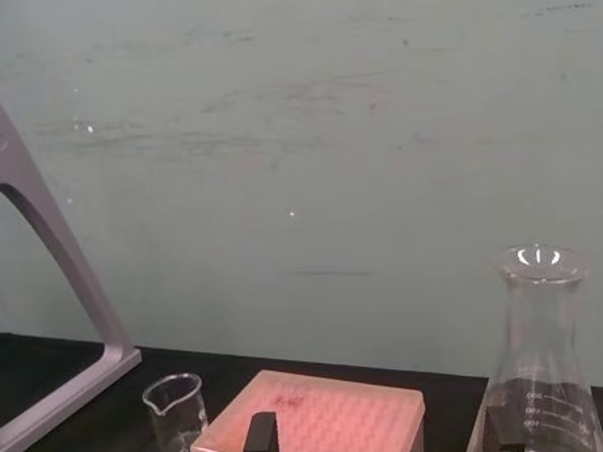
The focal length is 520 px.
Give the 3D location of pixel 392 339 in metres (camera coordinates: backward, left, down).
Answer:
(-0.723, -0.130, 0.163)

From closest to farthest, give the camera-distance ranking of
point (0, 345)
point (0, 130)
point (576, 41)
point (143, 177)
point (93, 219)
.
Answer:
point (0, 130) < point (576, 41) < point (0, 345) < point (143, 177) < point (93, 219)

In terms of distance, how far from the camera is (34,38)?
80.0 cm

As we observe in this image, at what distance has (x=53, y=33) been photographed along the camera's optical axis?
783mm

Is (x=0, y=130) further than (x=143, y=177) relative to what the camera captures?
No

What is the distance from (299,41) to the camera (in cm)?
63.9

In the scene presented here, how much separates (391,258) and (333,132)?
0.18m

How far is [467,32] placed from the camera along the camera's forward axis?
0.56 meters

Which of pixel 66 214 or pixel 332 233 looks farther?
pixel 66 214

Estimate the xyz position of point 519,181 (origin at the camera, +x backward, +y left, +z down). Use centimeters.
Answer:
(-58.4, -25.5, -5.2)

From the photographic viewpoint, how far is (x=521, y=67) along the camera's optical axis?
1.796 feet

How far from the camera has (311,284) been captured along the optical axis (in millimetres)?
747

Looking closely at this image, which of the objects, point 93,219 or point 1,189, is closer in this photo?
point 1,189

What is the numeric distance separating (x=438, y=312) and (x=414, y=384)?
0.29 metres

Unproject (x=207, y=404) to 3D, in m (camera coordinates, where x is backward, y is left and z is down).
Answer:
(-0.424, 0.076, 0.146)

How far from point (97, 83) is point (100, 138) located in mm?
81

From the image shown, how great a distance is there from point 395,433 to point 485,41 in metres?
0.45

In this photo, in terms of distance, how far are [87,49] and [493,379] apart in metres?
0.73

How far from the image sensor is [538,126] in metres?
0.56

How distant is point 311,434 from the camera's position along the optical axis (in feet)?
0.96

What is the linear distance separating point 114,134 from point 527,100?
0.58m

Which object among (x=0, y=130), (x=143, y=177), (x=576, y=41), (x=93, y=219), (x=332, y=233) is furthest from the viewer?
(x=93, y=219)

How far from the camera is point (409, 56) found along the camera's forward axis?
592mm
